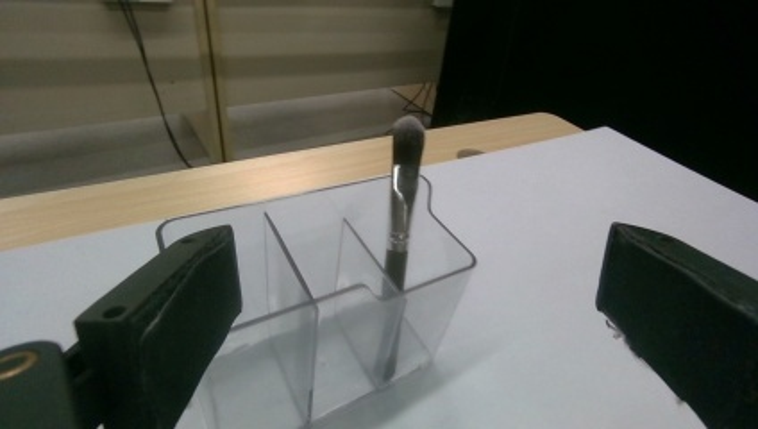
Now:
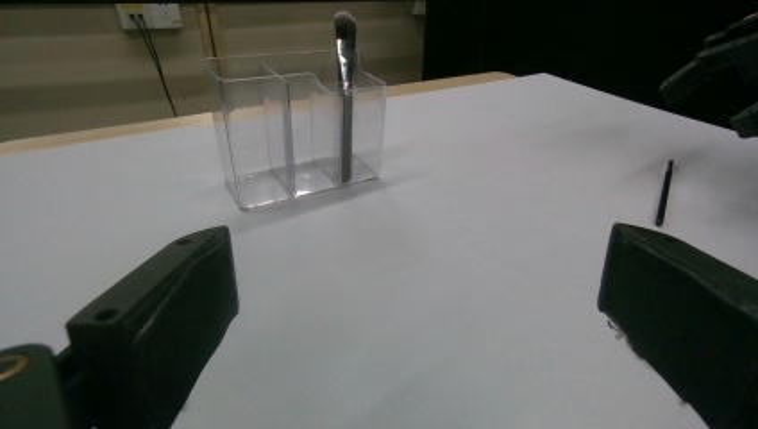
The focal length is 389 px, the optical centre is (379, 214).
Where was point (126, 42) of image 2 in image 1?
[103, 13]
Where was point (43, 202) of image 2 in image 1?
out of view
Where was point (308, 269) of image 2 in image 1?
out of view
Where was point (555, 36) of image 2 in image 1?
[595, 56]
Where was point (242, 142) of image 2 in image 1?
[224, 397]
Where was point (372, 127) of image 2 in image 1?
[441, 316]
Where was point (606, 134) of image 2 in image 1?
[714, 256]
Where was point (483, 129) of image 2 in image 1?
[557, 239]
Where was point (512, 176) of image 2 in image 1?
[617, 352]
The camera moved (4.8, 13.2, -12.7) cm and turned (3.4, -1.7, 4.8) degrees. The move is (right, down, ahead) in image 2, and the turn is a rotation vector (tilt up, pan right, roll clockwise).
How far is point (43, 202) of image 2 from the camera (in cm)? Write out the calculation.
Same point in image 1: out of view, so can't triangulate
Depth ≈ 29.5 cm
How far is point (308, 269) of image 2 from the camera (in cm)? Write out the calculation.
Same point in image 1: out of view, so can't triangulate
Depth ≈ 25.2 cm
